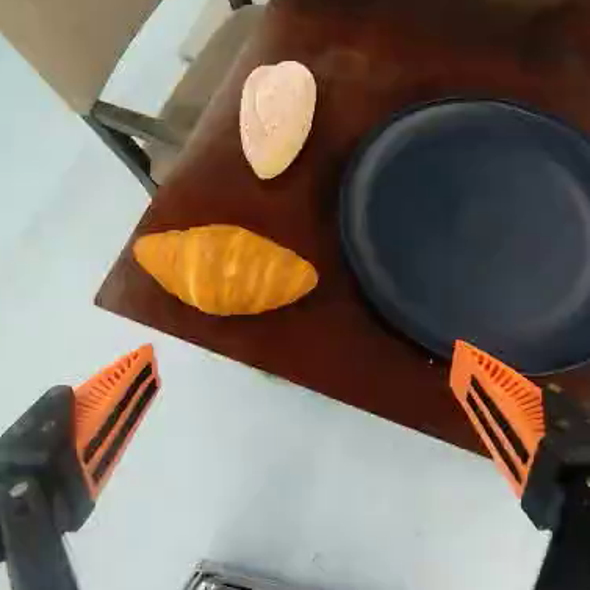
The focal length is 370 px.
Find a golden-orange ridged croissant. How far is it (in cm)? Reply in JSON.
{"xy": [224, 269], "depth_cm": 26.5}
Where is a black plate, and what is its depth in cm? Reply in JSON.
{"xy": [496, 233], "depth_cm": 31.6}
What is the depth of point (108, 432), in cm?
13.5
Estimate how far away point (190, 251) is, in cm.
27.2
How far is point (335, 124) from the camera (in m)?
0.365
